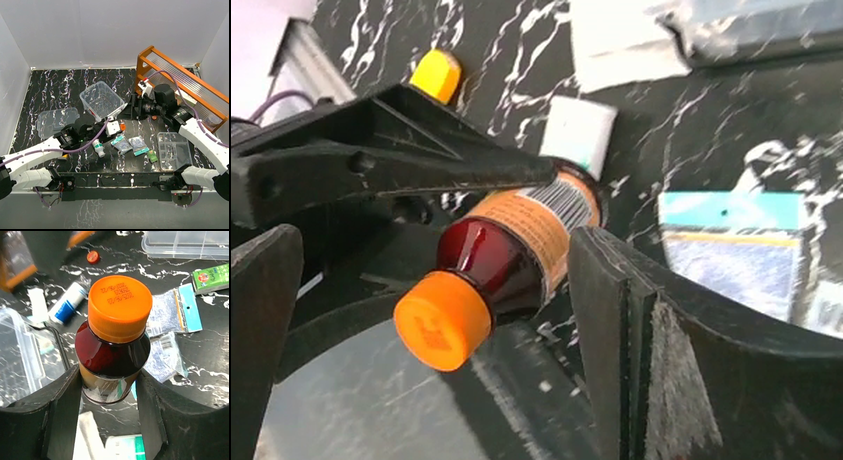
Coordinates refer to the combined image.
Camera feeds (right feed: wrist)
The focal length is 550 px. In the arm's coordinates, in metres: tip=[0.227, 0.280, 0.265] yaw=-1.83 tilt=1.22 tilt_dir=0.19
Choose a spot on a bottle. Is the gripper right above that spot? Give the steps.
Bottle: at (526, 245)
Where the gripper would land: (764, 238)
Gap right in the picture ~ -0.010 m
Gap up in the picture ~ -0.003 m
Picture right, in the arm's axes = (cos(yaw), sin(yaw)) = (cos(-1.83), sin(-1.83)) = (-0.256, -0.967)
Picture up, in the arm's axes = (-sin(yaw), cos(yaw)) = (0.967, -0.256)
Move = gap right * picture right + gap up * picture up = -0.010 * (-0.256, -0.967) + (-0.003) * (0.967, -0.256) = (0.000, 0.010) m
Target = tip + move = (0.227, 0.280) + (0.000, 0.010) = (0.227, 0.290) m
Distance to move = sqrt(0.000**2 + 0.010**2) = 0.010 m
Lined up (within 0.02 m)? 0.010 < 0.02, so yes
